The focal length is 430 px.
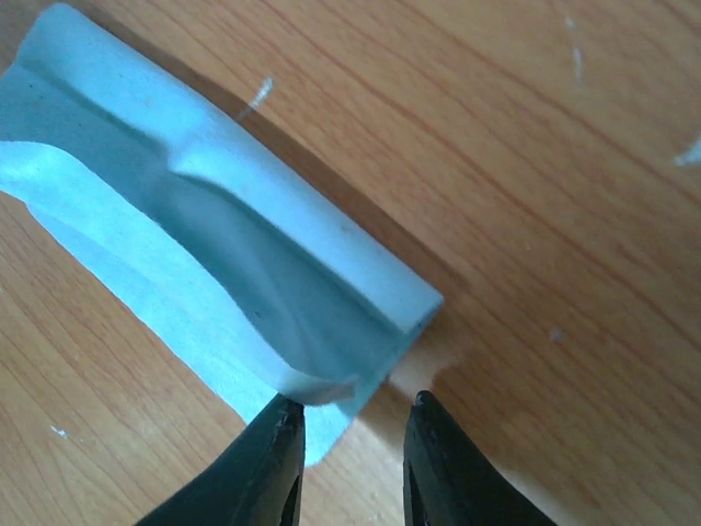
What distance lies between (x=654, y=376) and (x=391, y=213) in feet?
0.20

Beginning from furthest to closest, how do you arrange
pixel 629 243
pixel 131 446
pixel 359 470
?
pixel 131 446 > pixel 359 470 > pixel 629 243

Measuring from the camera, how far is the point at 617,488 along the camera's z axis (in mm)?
84

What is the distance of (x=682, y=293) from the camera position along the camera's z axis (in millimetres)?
77

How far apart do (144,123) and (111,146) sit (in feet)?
0.03

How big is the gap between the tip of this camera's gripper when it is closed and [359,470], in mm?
22

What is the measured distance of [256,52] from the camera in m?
0.10

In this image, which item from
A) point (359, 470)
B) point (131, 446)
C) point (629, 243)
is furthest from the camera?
point (131, 446)

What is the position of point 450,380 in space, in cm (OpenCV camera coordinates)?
(2.2, 2.7, 9.5)

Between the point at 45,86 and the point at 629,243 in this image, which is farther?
the point at 45,86

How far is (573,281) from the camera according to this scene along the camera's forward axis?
8.3 cm

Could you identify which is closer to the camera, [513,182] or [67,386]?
[513,182]

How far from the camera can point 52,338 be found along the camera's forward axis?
14.8 cm

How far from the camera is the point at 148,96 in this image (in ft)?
0.36

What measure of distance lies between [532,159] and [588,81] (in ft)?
0.05

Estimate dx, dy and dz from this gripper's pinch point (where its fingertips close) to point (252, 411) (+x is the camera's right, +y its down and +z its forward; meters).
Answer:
(-0.028, 0.008, 0.021)

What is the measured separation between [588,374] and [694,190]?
0.126ft

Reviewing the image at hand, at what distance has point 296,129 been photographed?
10.3 cm

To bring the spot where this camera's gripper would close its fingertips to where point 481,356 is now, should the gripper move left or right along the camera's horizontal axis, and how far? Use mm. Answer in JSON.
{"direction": "right", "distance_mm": 27}

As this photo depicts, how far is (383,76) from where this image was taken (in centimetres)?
9.3

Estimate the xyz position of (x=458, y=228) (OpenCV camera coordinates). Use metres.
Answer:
(0.023, -0.007, 0.091)

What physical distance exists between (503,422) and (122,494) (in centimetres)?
12.8

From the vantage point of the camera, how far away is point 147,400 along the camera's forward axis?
13.3 cm

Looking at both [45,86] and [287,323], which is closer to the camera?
[287,323]

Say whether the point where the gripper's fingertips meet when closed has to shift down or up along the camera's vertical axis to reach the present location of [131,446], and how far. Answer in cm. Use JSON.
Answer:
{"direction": "down", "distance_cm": 2.8}

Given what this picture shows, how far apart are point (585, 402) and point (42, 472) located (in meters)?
0.18

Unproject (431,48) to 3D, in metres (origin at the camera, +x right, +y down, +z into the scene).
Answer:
(0.017, -0.044, 0.089)
